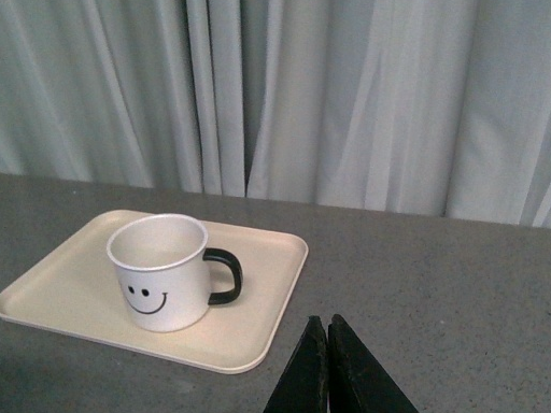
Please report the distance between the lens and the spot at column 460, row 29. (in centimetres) about 51.1 cm
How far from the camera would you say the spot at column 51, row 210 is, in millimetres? about 683 mm
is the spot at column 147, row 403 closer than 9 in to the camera no
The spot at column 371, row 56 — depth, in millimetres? about 511 mm
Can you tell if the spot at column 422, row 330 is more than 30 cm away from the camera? yes
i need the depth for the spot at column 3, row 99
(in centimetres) about 75.7 cm
